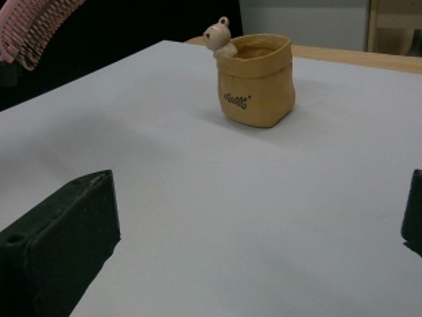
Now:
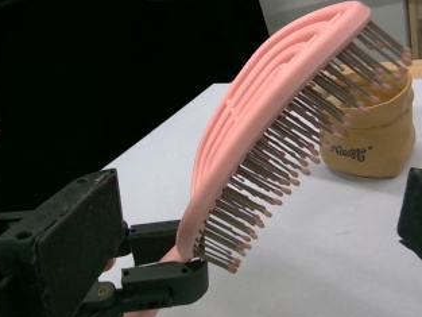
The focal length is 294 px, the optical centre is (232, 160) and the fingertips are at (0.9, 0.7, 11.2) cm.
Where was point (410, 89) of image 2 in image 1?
[287, 51]
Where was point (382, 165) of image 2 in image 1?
[259, 115]
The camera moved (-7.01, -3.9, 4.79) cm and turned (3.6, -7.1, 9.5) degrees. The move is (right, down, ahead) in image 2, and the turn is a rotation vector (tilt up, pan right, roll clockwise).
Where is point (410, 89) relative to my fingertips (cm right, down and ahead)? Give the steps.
Match in image 1: (287, 51)
Lens distortion: small
With the camera's turn undone = (287, 51) rotated by (-3.6, 7.1, -9.5) degrees = (306, 58)
Shift in x = 306 - 410 = -104 px
Pixels from centre = 306 - 232 = 74 px
Depth = (focal length · move right - pixels from centre · move ahead) / shift = (294 · (-7.01) - 74 · 4.79) / (-104) = (-2060.94 - 354.46) / (-104) = -2415.4 / (-104) = 23.2 cm
Right of the camera ≈ 14.2 cm
Down from the camera ≈ -5.6 cm
Offset = (right, down, depth) - fingertips = (14.2, -5.6, 23.2) - (0.9, 0.7, 11.2) = (13.3, -6.3, 12.0) cm
Between the fingers? no
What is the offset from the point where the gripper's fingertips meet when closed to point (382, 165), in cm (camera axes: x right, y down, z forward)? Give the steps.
Match in image 1: (259, 115)
Lens distortion: small
With the camera's turn undone = (259, 115) rotated by (-3.6, 7.1, -9.5) degrees = (289, 126)
Shift in x = 289 - 382 = -93 px
Pixels from centre = 289 - 232 = 57 px
Depth = (focal length · move right - pixels from centre · move ahead) / shift = (294 · (-7.01) - 57 · 4.79) / (-93) = (-2060.94 - 273.03) / (-93) = -2333.97 / (-93) = 25.1 cm
Right of the camera = (x - centre x) · depth / focal length = (382 - 232) · 25.1 / 294 = 12.8 cm
Down from the camera = (y - centre y) · depth / focal length = (165 - 160) · 25.1 / 294 = 0.4 cm
Offset = (right, down, depth) - fingertips = (12.8, 0.4, 25.1) - (0.9, 0.7, 11.2) = (11.9, -0.3, 13.9) cm
Between the fingers? no
